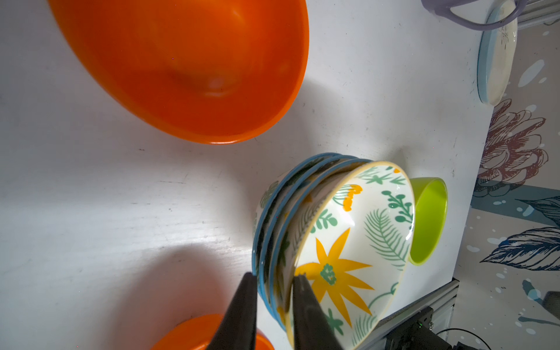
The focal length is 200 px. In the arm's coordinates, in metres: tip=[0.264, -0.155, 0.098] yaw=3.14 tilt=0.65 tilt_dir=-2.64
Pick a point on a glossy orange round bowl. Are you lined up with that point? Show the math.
Glossy orange round bowl: pixel (201, 64)
Where the gripper would land if it went straight down: (276, 281)
Error right in the picture ≈ -0.011 m
Error up in the picture ≈ 0.109 m
Picture right, in the arm's axes = (cos(yaw), sin(yaw)) = (cos(3.14), sin(3.14)) = (-1.000, 0.002)
Picture up, in the arm's axes = (-sin(yaw), cos(yaw)) = (-0.002, -1.000)
Move = error right × picture right + error up × picture up = -0.011 × (-1.000, 0.002) + 0.109 × (-0.002, -1.000) = (0.011, -0.109) m
New position = tip + move = (0.264, -0.155) + (0.011, -0.109) = (0.275, -0.264) m
Length of the move = √(0.011² + (-0.109)²) = 0.110 m
Lined up (within 0.02 m)? 0.110 ≥ 0.02, so no
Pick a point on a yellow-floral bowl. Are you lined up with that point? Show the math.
Yellow-floral bowl: pixel (353, 255)
Where the gripper would land if it went straight down: (276, 281)
Error right in the picture ≈ 0.095 m
Error up in the picture ≈ -0.032 m (as if seen from straight overhead; perspective puts the point's pixel above the landing spot)
Picture right, in the arm's axes = (cos(yaw), sin(yaw)) = (cos(3.14), sin(3.14)) = (-1.000, 0.002)
Picture up, in the arm's axes = (-sin(yaw), cos(yaw)) = (-0.002, -1.000)
Move = error right × picture right + error up × picture up = 0.095 × (-1.000, 0.002) + (-0.032) × (-0.002, -1.000) = (-0.095, 0.032) m
New position = tip + move = (0.264, -0.155) + (-0.095, 0.032) = (0.169, -0.123) m
Length of the move = √((-0.095)² + 0.032²) = 0.100 m
Lined up (within 0.02 m)? 0.100 ≥ 0.02, so no
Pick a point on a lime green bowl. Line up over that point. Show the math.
Lime green bowl: pixel (428, 237)
Where the gripper would land if it went straight down: (276, 281)
Error right in the picture ≈ 0.286 m
Error up in the picture ≈ -0.075 m (as if seen from straight overhead; perspective puts the point's pixel above the landing spot)
Picture right, in the arm's axes = (cos(yaw), sin(yaw)) = (cos(3.14), sin(3.14)) = (-1.000, 0.002)
Picture up, in the arm's axes = (-sin(yaw), cos(yaw)) = (-0.002, -1.000)
Move = error right × picture right + error up × picture up = 0.286 × (-1.000, 0.002) + (-0.075) × (-0.002, -1.000) = (-0.286, 0.076) m
New position = tip + move = (0.264, -0.155) + (-0.286, 0.076) = (-0.022, -0.079) m
Length of the move = √((-0.286)² + 0.076²) = 0.296 m
Lined up before moving (within 0.02 m)? 0.296 ≥ 0.02, so no
